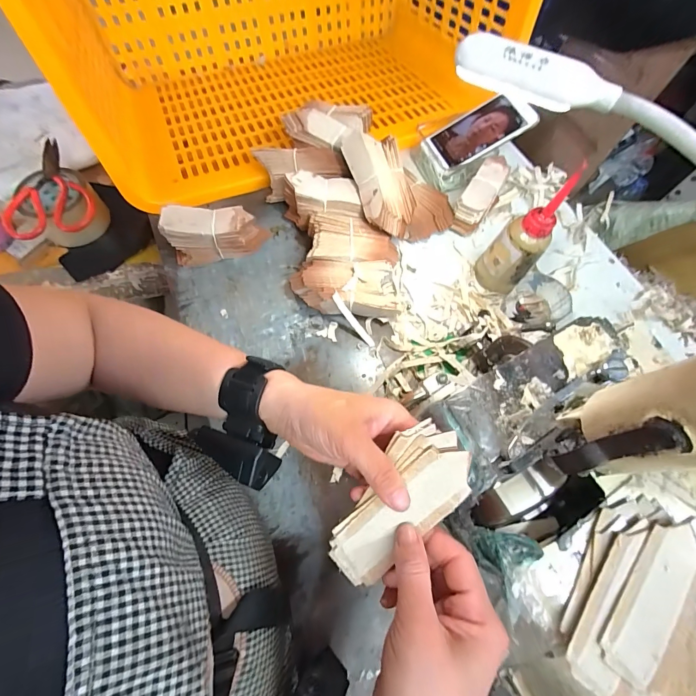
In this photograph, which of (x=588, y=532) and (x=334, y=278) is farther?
(x=334, y=278)

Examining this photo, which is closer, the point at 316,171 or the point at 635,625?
the point at 635,625

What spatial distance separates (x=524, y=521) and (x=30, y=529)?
0.31m

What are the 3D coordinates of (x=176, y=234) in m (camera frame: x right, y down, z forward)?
(-0.212, -0.141, 0.438)

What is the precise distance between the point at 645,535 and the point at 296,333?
0.38 metres

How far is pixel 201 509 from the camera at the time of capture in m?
0.27

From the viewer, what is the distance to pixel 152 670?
0.478ft

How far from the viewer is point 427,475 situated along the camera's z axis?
0.24 m

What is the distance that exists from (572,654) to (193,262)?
541mm

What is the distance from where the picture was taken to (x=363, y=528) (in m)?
0.24

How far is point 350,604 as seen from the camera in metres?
0.35

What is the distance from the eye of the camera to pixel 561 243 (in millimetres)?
530

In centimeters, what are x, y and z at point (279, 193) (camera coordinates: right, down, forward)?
(-9.5, -21.5, 49.2)

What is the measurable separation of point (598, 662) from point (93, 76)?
2.793 feet

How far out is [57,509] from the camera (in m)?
0.14

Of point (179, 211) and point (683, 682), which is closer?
point (683, 682)

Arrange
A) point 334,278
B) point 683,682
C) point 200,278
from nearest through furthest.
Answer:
point 683,682
point 334,278
point 200,278

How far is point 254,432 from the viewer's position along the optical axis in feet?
0.92

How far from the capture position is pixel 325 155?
0.47 metres

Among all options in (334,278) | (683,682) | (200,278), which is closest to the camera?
(683,682)

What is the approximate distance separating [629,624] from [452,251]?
0.44 metres

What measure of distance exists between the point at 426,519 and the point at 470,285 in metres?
0.35

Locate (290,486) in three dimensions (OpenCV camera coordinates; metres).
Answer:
(-0.064, 0.154, 0.393)
